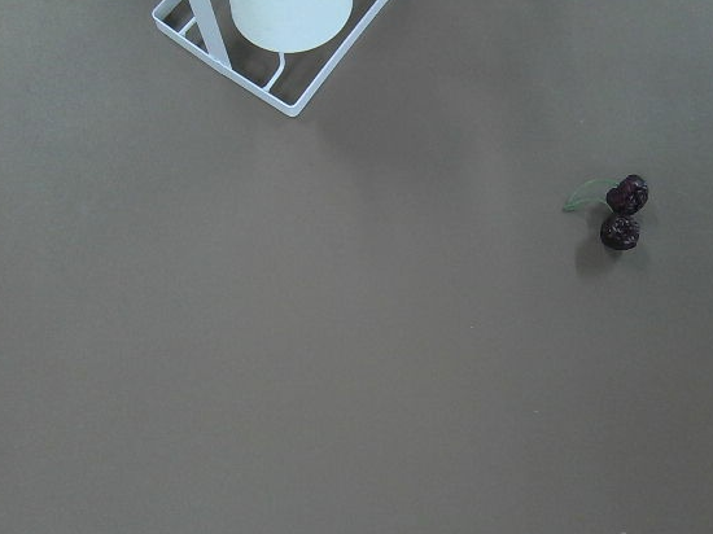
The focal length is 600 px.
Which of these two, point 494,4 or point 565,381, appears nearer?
point 565,381

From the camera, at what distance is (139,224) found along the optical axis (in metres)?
0.426

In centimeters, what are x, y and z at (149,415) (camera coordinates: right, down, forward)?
(-13.5, 9.7, 39.3)

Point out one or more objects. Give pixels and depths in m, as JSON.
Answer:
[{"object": "cup rack", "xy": [208, 25], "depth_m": 0.411}]

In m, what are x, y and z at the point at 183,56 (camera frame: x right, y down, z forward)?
(-0.131, -0.160, 0.460)

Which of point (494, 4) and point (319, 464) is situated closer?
point (319, 464)

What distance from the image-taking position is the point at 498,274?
42.1 centimetres

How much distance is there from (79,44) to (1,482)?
0.318 metres

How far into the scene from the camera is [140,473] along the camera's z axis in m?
0.384

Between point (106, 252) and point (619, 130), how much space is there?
0.381m

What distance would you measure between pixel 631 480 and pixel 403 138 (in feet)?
0.919

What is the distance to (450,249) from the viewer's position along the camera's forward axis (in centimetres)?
42.5

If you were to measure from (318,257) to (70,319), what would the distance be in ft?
0.567

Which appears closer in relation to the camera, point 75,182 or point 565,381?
point 565,381

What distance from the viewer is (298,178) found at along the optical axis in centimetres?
43.7

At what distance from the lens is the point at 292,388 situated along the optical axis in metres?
0.399

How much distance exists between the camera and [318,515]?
0.379 metres

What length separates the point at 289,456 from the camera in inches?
15.27
